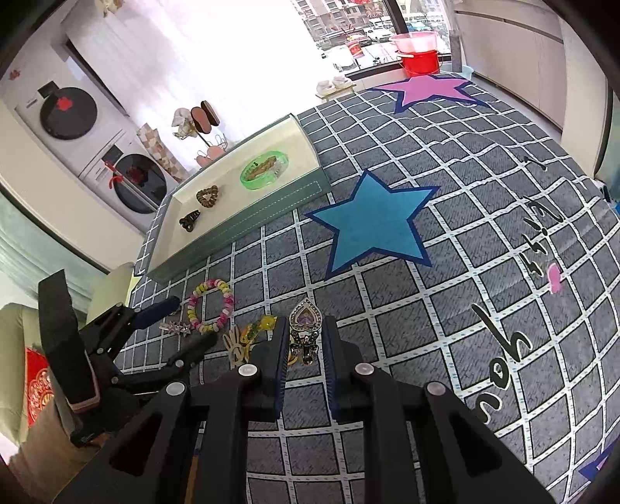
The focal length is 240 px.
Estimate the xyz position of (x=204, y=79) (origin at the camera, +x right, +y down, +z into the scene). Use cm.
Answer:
(-73.7, -137.8, 125.7)

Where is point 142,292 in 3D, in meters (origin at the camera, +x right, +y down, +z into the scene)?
(-0.282, 0.049, 0.347)

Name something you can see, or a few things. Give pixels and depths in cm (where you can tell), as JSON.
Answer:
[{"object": "translucent green bangle", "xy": [264, 169]}, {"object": "dark ornate brooch", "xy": [308, 349], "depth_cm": 12.0}, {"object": "long shallow tray", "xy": [248, 217], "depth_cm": 25.9}, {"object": "brown heart-shaped coiled hair tie", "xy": [207, 196]}, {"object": "blue star", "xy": [374, 225], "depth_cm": 20.6}, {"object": "purple stone", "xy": [306, 318], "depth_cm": 12.7}]

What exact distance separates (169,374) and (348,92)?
179.9cm

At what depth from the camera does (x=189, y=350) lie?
0.562 ft

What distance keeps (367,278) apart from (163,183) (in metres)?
1.898

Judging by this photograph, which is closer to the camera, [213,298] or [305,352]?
[305,352]

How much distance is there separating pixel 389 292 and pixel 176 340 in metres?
0.242

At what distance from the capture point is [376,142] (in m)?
0.268

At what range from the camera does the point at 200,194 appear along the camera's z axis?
1.205 feet

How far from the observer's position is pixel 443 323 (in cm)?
14.0

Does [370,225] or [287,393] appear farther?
[370,225]

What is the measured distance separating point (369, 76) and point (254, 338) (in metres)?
2.043

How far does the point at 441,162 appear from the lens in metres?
0.206

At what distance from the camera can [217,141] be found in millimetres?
1713

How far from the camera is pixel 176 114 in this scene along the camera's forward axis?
4.423 feet

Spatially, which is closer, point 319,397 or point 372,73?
point 319,397

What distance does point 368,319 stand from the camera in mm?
167
